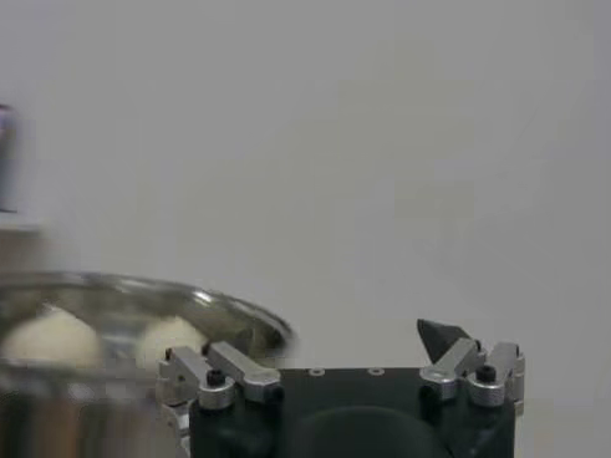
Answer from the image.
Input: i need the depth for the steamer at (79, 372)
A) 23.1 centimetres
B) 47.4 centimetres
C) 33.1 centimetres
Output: A
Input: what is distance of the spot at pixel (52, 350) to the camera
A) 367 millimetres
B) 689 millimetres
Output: A
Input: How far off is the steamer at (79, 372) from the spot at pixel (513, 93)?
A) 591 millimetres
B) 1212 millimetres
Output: A
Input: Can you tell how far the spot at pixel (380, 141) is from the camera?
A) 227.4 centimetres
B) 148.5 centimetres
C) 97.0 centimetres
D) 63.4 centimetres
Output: D
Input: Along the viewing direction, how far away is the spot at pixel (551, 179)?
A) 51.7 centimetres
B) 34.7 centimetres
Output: A
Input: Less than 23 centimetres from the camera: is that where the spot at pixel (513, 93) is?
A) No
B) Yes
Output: A
